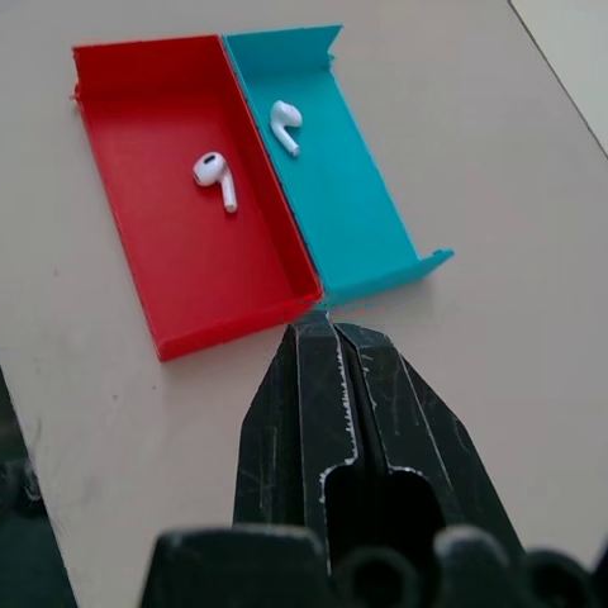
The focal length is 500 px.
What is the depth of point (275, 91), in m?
0.29
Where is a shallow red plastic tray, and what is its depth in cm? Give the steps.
Location: (221, 275)
Endpoints: (112, 206), (266, 157)
Span in the image = √((266 - 112)² + (206 - 157)²) = 162 px
Real span ≈ 8.0 cm
Distance = focal length · real span / span in the image = 500 · 8.0 / 162 = 24.7 cm
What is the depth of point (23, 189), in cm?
24.0
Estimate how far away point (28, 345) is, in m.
0.22
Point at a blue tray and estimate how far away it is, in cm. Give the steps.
Location: (361, 205)
Endpoints: (292, 29), (393, 287)
Span in the image = √((393 - 292)² + (287 - 29)²) = 277 px
Real span ≈ 15.7 cm
Distance = focal length · real span / span in the image = 500 · 15.7 / 277 = 28.3 cm
